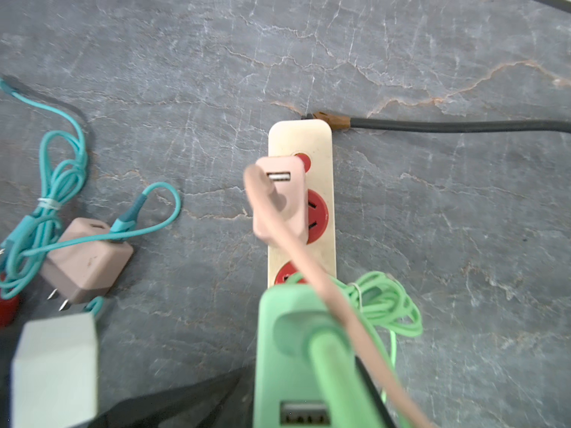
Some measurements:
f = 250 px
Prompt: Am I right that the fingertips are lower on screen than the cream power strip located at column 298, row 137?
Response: yes

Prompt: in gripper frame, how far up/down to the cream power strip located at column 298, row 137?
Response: 5.9 cm up

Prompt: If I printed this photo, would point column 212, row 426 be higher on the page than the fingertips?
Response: no

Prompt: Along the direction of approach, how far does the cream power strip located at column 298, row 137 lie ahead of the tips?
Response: 12.7 cm

